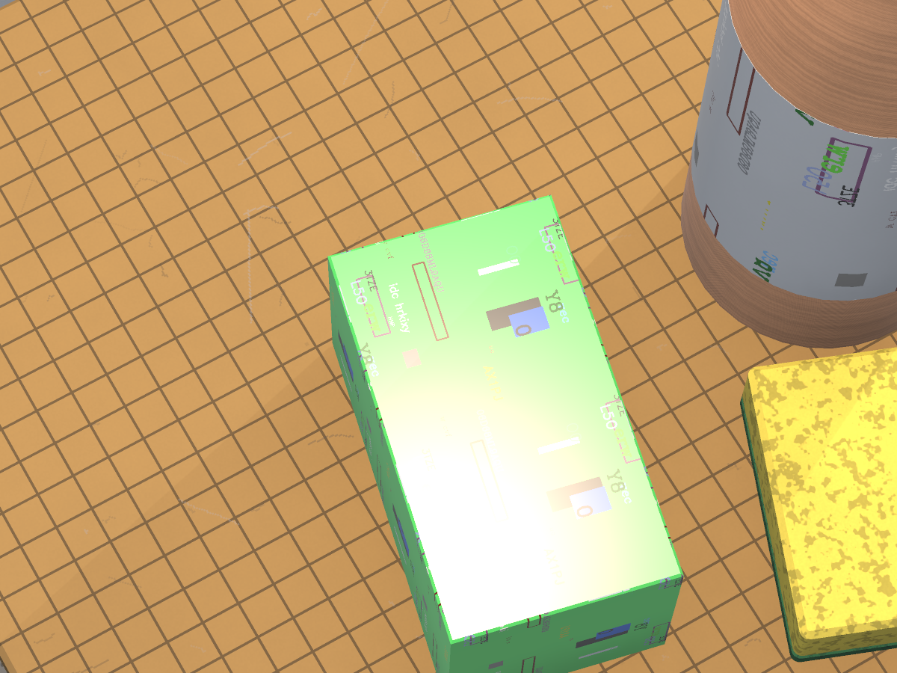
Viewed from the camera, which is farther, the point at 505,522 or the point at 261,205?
the point at 261,205

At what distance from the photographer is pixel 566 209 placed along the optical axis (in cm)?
100.1

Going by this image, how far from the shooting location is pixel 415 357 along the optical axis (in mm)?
905

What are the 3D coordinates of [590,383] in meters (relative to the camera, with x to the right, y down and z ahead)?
(0.041, 0.014, 0.903)

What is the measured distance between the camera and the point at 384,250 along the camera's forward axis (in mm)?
917

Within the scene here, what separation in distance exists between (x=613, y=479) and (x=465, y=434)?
0.145ft

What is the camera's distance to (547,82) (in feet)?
3.34

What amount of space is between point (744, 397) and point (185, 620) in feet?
0.60

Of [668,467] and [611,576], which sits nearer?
[611,576]

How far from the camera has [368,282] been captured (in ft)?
3.00

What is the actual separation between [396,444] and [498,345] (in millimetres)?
42

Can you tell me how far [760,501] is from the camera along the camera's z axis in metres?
0.96

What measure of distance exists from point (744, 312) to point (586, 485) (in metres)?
0.11

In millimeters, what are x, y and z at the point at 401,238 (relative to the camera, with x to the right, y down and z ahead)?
(-14, -29, 919)

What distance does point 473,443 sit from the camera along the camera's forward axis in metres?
0.90

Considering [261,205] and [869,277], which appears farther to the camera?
[261,205]

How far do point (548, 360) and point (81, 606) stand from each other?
165mm

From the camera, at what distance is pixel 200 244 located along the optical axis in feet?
3.26

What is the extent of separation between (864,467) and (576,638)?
104 mm

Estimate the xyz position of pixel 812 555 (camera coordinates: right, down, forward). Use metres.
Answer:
(0.108, 0.065, 0.931)

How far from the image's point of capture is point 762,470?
0.95 m
